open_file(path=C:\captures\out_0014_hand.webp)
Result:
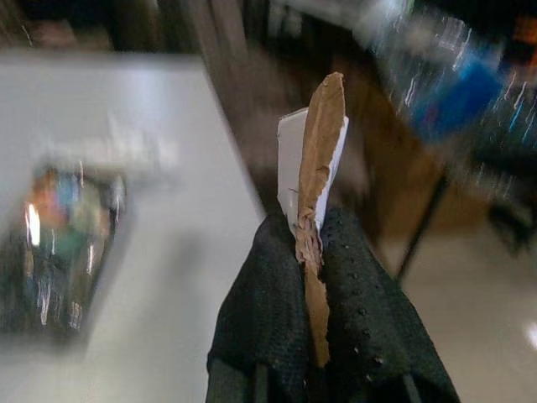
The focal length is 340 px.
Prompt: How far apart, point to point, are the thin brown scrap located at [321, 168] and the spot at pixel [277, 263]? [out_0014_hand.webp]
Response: 2.3 cm

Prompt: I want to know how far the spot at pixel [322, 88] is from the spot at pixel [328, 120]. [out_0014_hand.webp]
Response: 1.0 cm

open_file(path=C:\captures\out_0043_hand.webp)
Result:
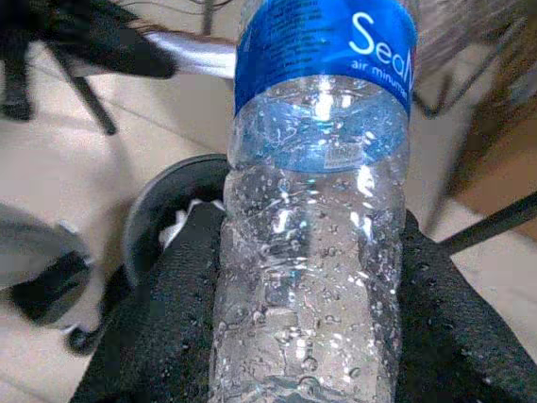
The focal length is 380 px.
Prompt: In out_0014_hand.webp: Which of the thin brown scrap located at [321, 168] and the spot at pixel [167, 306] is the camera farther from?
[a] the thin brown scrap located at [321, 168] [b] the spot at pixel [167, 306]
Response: [b]

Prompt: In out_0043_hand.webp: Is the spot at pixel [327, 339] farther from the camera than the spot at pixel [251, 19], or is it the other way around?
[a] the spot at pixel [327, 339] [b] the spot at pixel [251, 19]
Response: [b]

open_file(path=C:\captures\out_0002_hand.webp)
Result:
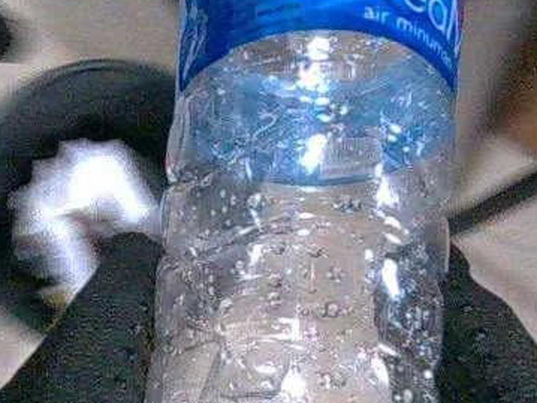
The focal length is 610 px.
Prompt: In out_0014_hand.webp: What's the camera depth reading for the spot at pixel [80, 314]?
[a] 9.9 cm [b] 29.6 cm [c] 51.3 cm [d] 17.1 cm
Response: [d]

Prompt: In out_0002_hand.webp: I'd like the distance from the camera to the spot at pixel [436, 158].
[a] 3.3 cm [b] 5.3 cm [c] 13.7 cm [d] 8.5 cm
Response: [d]

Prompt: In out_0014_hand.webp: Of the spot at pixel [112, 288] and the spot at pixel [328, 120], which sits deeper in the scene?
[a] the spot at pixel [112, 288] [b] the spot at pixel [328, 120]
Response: [a]

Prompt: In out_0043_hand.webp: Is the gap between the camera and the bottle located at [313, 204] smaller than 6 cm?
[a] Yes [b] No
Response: [b]

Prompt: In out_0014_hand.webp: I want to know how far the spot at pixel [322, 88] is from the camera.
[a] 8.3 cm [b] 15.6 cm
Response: [a]

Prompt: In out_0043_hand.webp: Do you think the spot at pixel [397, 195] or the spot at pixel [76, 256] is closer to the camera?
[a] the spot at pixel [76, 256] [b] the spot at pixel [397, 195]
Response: [b]

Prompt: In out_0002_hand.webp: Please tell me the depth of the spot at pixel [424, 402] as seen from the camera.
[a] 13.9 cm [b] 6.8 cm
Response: [b]

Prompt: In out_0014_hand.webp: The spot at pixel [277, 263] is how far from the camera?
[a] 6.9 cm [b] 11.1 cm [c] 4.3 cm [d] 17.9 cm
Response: [a]

